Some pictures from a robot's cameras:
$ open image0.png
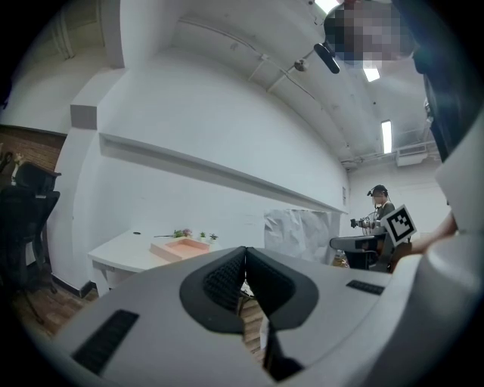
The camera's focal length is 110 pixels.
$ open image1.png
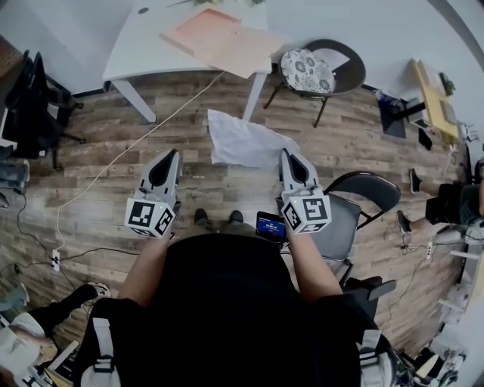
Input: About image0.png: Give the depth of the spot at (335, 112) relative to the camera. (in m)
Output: around 1.69 m
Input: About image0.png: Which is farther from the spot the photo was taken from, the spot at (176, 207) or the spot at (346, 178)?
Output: the spot at (346, 178)
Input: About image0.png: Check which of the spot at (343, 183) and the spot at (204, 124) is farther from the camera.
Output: the spot at (343, 183)
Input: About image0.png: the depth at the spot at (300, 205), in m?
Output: around 1.84 m
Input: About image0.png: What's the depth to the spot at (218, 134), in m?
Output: around 1.05 m
